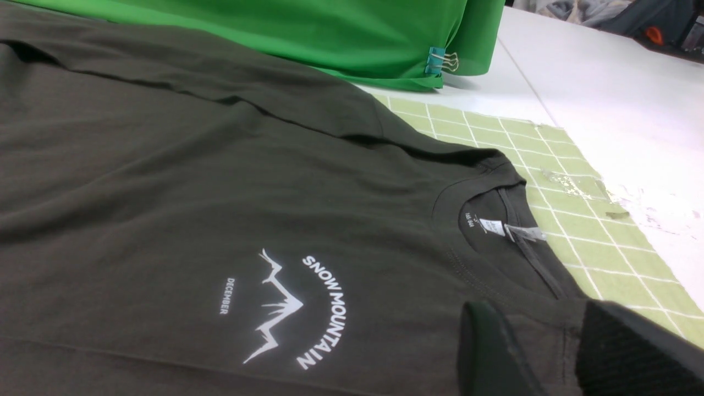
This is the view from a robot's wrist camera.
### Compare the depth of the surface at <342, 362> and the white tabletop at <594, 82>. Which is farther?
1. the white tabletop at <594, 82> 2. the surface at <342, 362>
1

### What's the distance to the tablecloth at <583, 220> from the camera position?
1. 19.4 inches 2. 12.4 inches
1

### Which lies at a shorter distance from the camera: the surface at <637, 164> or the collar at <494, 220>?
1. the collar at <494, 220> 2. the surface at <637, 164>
1

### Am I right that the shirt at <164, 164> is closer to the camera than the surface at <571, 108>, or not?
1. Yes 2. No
1

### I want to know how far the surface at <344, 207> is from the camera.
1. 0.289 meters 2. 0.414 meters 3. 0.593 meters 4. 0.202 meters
2

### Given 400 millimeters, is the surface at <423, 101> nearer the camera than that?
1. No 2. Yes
1

